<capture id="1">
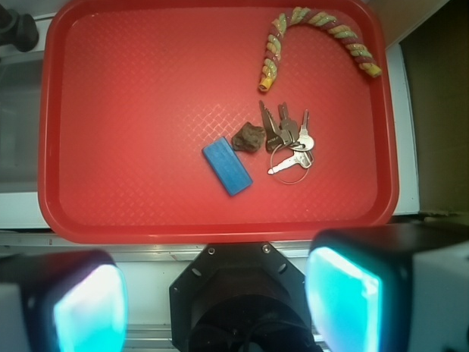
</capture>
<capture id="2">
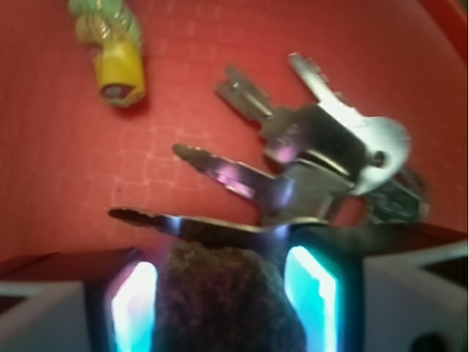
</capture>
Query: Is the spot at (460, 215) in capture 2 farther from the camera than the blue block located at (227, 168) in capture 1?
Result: no
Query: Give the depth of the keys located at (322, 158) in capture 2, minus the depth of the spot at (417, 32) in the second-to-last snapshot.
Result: -22.4 cm
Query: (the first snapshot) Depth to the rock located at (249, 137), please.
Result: 25.9 cm
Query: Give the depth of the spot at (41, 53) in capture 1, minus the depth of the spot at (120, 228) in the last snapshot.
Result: 21.1 cm
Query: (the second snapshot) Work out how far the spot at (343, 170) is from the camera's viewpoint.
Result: 7.3 cm
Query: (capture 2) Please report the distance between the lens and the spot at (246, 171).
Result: 7.5 cm
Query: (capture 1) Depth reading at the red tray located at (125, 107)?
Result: 28.3 cm
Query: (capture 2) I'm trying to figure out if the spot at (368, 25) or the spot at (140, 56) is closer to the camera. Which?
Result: the spot at (140, 56)
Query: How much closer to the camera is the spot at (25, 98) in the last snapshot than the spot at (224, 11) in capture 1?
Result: 23.1 cm
